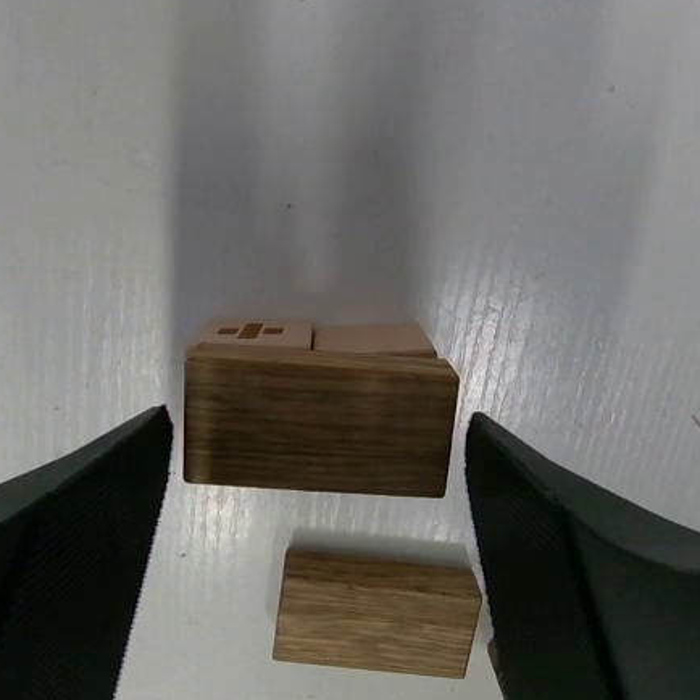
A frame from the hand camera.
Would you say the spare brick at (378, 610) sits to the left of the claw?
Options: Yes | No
No
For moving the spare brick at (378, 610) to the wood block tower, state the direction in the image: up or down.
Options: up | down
up
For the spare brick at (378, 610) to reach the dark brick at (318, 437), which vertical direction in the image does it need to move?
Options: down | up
up
